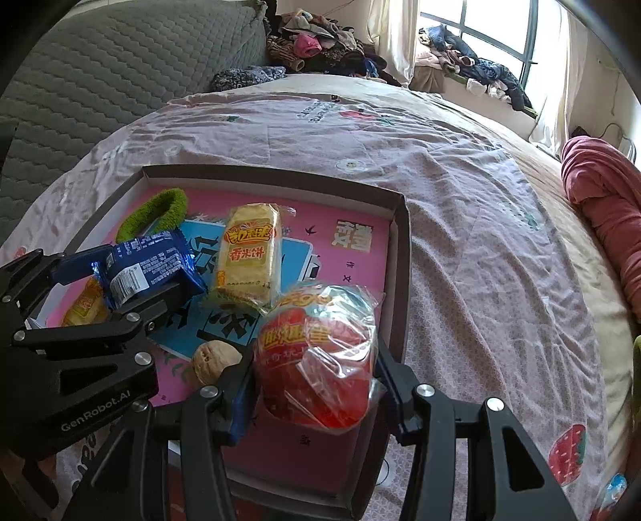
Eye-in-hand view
Which object has less sideways clearance from the picture's left border, the red-orange snack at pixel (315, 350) or the blue snack packet at pixel (139, 265)?
[A] the red-orange snack [B] the blue snack packet
Answer: B
If someone wrongly assumed the red-orange snack and the blue snack packet at pixel (139, 265) were equally far from the camera, would they underestimate or overestimate how big the blue snack packet at pixel (139, 265) is compared with the red-orange snack?
[A] underestimate [B] overestimate
Answer: A
Is the blue snack packet at pixel (139, 265)'s center x pixel coordinate greater than the red-orange snack's?
[A] yes [B] no
Answer: B
Using a camera frame where z increases straight out from the lens, is the z value of the red-orange snack smaller than that of the blue snack packet at pixel (139, 265)?
[A] yes [B] no
Answer: A
